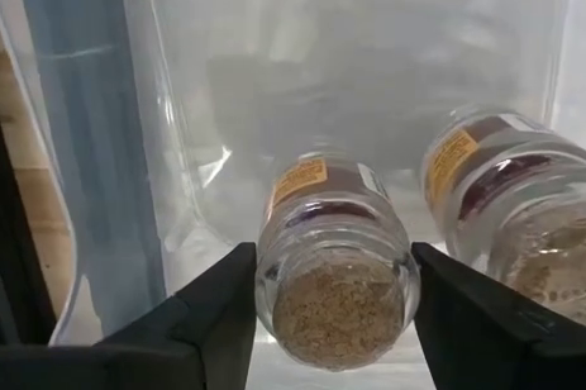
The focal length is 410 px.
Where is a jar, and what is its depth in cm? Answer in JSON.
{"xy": [339, 272], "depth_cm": 7.9}
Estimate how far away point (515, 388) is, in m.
0.06
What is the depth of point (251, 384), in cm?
19.1
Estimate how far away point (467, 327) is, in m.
0.07
